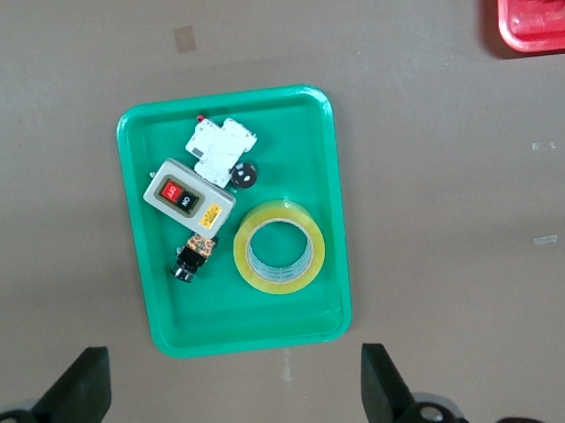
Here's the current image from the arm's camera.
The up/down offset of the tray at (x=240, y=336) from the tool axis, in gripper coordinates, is 17 cm down.
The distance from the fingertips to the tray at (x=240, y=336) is 43 cm.
